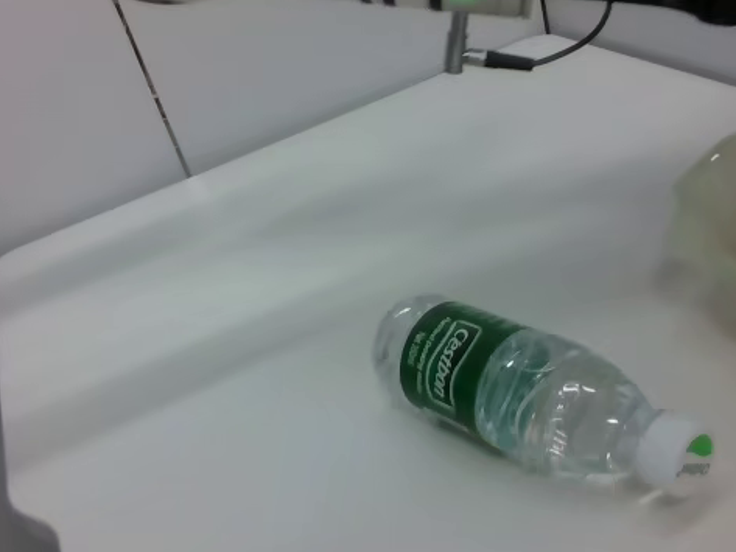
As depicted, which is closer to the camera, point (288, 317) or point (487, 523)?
point (487, 523)

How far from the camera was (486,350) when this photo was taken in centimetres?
44.3

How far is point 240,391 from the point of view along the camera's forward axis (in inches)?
22.69

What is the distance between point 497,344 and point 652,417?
0.080 metres

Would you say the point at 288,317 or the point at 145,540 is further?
the point at 288,317

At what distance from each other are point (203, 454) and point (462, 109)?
1.522 feet

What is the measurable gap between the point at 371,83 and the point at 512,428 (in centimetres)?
59.7

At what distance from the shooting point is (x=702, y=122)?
72.2 centimetres

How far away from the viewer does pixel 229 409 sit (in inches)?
22.16

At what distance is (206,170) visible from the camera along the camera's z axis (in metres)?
0.928

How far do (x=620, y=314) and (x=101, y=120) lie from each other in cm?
53.4

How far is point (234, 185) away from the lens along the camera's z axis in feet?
2.850

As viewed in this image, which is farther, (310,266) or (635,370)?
(310,266)

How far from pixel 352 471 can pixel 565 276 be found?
19.6 cm

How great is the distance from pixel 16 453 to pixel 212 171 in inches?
15.68

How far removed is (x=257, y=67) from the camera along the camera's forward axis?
0.909m

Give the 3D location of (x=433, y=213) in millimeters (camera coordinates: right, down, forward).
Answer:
(49, -47, 712)

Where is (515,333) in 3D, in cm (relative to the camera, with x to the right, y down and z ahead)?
(7.0, 2.7, 44.6)

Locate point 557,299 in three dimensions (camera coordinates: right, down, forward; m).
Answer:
(0.115, 0.014, 0.570)

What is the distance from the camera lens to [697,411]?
1.495ft

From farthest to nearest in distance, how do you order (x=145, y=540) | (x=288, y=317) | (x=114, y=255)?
(x=114, y=255) → (x=288, y=317) → (x=145, y=540)

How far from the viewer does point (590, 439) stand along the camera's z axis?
40.8cm

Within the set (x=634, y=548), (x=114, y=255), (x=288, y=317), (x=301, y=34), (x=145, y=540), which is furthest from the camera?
(x=301, y=34)
